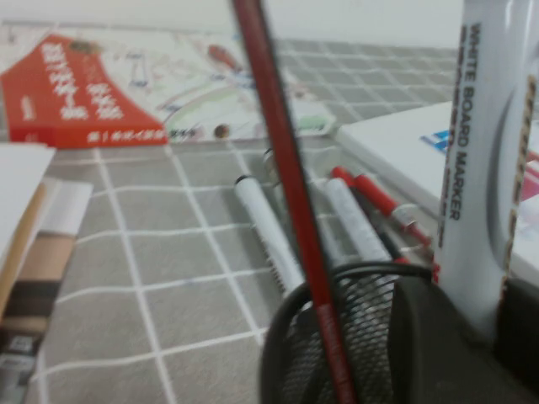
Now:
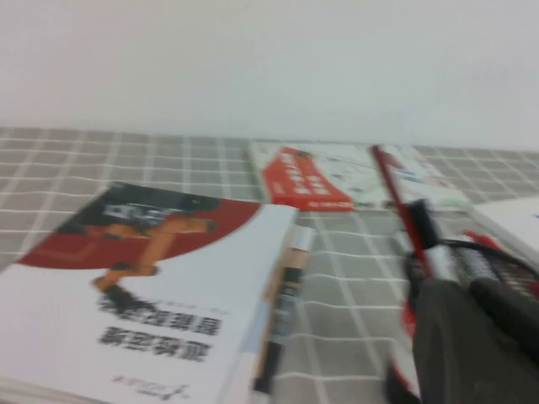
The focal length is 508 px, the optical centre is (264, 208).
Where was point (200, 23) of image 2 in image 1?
out of view
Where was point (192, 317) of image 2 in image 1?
out of view
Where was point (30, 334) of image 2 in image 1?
out of view
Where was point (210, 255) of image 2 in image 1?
out of view
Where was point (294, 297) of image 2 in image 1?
[35, 357]
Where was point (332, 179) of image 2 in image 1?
[131, 90]
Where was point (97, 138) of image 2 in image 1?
out of view
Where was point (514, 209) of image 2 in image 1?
[393, 130]
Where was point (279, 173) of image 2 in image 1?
[35, 81]
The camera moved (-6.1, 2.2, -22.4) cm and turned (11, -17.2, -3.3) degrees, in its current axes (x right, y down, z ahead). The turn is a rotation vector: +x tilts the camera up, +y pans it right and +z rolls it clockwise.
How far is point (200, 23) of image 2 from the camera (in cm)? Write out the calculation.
Match in image 1: out of view, so can't triangulate
Depth by eye ≈ 69.8 cm
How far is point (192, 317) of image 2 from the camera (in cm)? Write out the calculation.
Match in image 1: out of view, so can't triangulate
Depth by eye ≈ 37.9 cm
